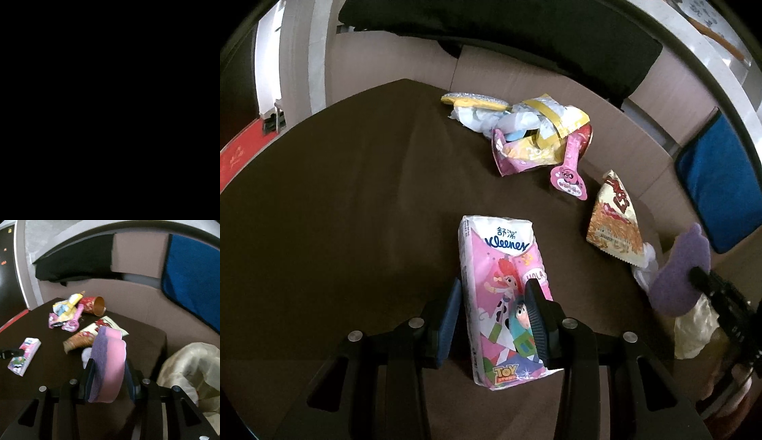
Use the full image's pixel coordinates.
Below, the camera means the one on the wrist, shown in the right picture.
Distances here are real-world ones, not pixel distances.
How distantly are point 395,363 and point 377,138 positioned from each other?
216mm

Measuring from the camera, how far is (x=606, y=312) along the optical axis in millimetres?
163

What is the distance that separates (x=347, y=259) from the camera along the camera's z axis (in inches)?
4.53

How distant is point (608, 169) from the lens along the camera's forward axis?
339 mm

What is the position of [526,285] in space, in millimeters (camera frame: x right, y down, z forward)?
(20, 32, 114)

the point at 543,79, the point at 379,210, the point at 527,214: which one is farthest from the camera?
the point at 543,79

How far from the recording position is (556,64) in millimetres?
238

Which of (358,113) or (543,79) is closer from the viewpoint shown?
(358,113)

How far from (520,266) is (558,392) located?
0.326 ft

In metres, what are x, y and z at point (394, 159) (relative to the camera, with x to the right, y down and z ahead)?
(-0.094, -0.067, 0.179)

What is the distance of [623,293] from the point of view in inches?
7.25

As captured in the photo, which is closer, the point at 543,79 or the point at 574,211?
the point at 574,211

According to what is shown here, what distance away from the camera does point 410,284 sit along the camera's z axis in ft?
0.406

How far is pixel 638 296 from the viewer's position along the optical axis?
18.9 cm

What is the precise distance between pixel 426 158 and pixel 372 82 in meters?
0.399

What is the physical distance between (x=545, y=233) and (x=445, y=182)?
103mm

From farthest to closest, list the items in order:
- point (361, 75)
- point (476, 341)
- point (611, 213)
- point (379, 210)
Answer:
point (361, 75), point (611, 213), point (379, 210), point (476, 341)

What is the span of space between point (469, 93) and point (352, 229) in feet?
1.085

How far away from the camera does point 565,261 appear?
179 mm

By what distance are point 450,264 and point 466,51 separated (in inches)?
14.27

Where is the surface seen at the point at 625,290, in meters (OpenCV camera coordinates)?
(0.147, 0.068, 0.187)

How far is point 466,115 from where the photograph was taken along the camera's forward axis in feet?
0.785

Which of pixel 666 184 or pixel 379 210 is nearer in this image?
pixel 379 210
